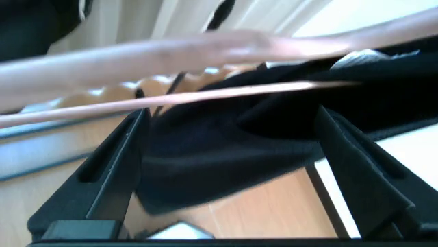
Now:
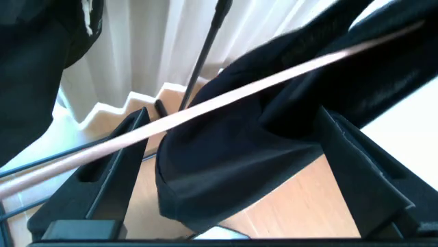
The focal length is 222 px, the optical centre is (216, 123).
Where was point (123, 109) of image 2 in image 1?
[101, 90]
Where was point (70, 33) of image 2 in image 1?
[61, 16]
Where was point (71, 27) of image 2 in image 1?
[63, 10]
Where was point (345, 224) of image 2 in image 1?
[302, 230]
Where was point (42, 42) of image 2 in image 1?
[29, 22]
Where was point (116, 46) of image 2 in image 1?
[103, 29]
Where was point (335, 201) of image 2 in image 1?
[296, 208]
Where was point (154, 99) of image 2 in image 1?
[135, 87]
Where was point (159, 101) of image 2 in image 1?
[140, 89]
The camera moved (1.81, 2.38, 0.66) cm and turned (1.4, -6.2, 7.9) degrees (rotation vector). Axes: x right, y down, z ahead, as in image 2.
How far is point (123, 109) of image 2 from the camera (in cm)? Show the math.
Same point in image 1: (101, 90)
Lens distortion: small
Without the rotation = (101, 90) rotated by (-1.4, 6.2, -7.9) degrees = (127, 111)
Shift in x = 127 - 123 = 4 px, too small to triangulate
Depth ≈ 120.4 cm
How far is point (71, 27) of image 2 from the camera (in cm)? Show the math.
Same point in image 1: (63, 10)
Lens distortion: small
Without the rotation = (63, 10) rotated by (-1.4, 6.2, -7.9) degrees = (85, 43)
Shift in y = 43 - 27 = 16 px
Pixels from centre = 43 - 123 = -80 px
Depth = (focal length * move down - pixels from centre * move ahead) / shift = (222 * 2.38 - (-80) * 0.66) / 16 = (528.36 - (-52.8)) / 16 = 581.16 / 16 = 36.3 cm
